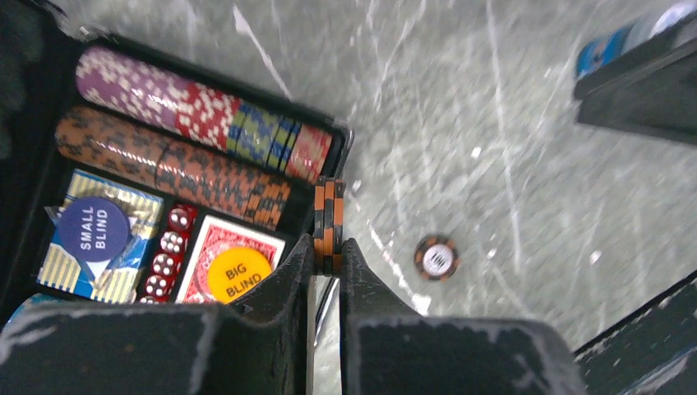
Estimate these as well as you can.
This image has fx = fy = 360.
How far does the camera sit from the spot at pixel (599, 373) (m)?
0.351

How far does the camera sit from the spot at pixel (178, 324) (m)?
0.033

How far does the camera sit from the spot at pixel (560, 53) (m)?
0.318

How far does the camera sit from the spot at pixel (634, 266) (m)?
0.346

